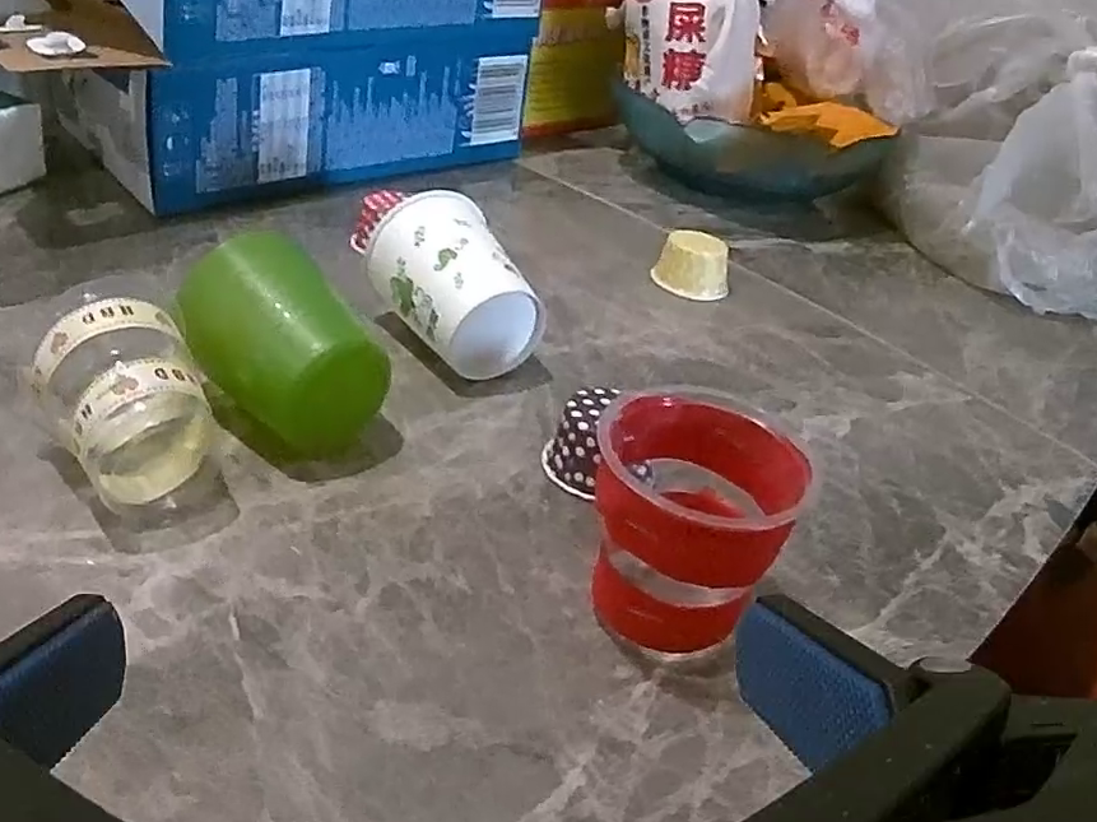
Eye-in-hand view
A gripper closing on the white cup located at <438, 261> needs an opening of about 56 millimeters.
The real-world distance between the green cup located at <283, 348> and the bowl located at <721, 158> is approximately 408 millimeters.
To fit around the green cup located at <283, 348>, the fingers should spread 61 millimeters.
